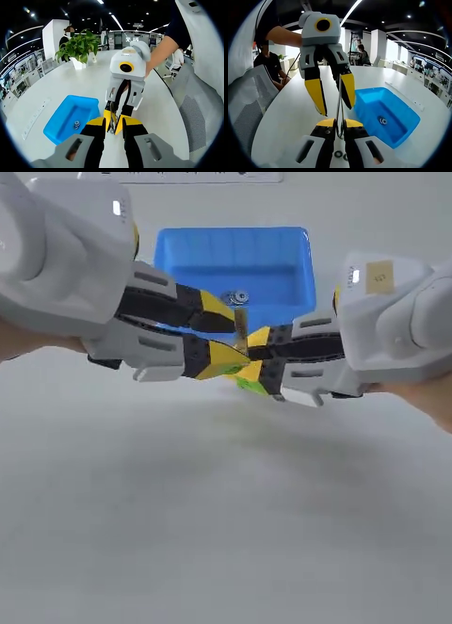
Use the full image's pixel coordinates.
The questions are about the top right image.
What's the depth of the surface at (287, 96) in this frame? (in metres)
Depth: 0.234 m.
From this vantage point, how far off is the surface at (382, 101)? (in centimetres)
21.8 cm.
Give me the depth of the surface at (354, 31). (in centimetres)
Roughly 155.3 cm from the viewpoint.
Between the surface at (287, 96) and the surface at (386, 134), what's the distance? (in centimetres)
Straight line: 32.1 cm.
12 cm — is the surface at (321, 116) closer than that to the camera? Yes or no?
no
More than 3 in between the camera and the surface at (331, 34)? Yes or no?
yes
